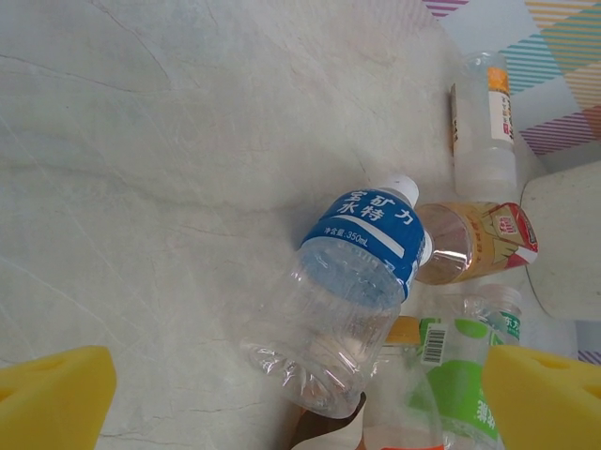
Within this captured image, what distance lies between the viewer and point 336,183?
0.270 m

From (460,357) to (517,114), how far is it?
460mm

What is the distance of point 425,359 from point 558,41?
432mm

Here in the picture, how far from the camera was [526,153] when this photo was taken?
59.0cm

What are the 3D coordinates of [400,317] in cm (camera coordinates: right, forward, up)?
(6.8, 23.8, -5.9)

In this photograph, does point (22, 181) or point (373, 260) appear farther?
point (373, 260)

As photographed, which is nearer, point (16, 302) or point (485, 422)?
point (16, 302)

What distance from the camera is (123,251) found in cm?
16.6

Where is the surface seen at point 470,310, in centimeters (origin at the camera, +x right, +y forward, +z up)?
(13.5, 28.1, -6.5)

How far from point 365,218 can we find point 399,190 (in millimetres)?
53

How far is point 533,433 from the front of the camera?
0.248 ft

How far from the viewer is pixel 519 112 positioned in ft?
1.840

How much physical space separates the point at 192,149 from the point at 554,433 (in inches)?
7.22

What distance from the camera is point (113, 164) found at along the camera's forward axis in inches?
6.66

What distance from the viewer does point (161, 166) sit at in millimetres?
185

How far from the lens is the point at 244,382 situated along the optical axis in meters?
0.197

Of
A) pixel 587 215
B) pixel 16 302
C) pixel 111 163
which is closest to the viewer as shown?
pixel 16 302

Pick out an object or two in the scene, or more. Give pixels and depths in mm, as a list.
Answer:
- blue-label bottle (362, 282): 191 mm
